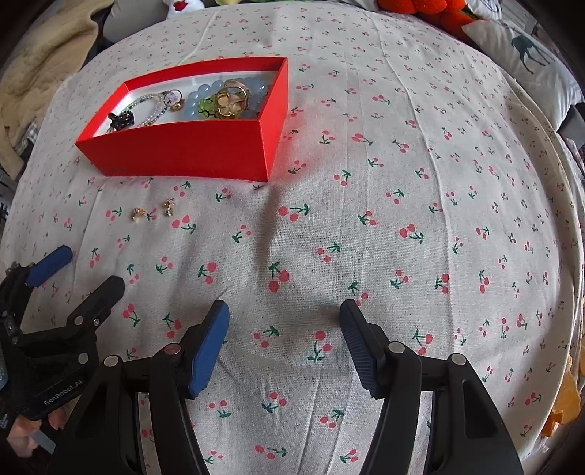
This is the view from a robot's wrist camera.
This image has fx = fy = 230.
Comparing how far the surface at (296, 355) and the surface at (227, 155) are from the camera, the nearer is the surface at (296, 355).
The real-world distance between the surface at (191, 379) and the surface at (341, 181) is approximately 5.6 inches.
Between the surface at (191, 379) and the surface at (316, 284), the more distant from the lens is the surface at (316, 284).
Looking through the camera, the surface at (158, 135) is about 4.5 inches away.
Of the surface at (374, 283) and the surface at (341, 181), the camera is farther from the surface at (341, 181).
Between the surface at (374, 283) and the surface at (316, 284), the distance is 1.4 inches.
The segment joining the surface at (158, 135) and the surface at (296, 355) has a length of 6.2 inches.
